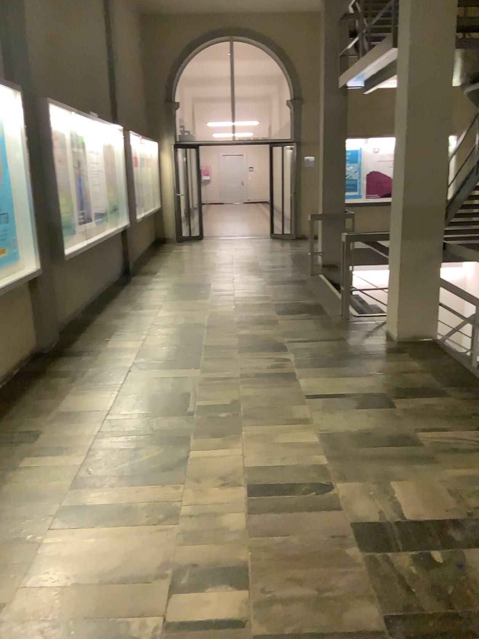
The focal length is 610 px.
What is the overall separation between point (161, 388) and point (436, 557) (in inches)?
97.2

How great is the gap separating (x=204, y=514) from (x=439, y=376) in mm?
2442

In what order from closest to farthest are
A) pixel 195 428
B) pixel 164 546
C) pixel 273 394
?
pixel 164 546
pixel 195 428
pixel 273 394

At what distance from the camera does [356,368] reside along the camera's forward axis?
15.6 ft

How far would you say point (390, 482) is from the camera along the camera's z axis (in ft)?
9.86

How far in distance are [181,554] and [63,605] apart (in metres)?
0.50

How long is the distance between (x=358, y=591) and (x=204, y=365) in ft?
9.29

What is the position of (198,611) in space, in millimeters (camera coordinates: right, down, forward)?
(-144, 1036, 2137)

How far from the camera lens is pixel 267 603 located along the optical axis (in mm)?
2165

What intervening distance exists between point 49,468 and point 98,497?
0.46m

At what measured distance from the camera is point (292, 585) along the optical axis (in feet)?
7.40

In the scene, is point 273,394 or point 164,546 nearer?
point 164,546

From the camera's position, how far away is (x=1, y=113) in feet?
14.3

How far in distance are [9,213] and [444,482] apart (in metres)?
3.50

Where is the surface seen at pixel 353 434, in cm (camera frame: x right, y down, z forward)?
(68, 68, 359)

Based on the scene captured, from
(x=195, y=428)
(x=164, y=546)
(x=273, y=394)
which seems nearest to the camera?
(x=164, y=546)

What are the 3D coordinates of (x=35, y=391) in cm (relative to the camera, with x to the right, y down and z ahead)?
(-148, 52, 443)

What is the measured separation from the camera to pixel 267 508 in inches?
111

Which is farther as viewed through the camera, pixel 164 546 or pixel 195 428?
pixel 195 428

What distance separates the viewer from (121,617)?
83.5 inches

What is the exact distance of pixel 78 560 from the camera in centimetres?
245

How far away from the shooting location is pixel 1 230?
4448 millimetres
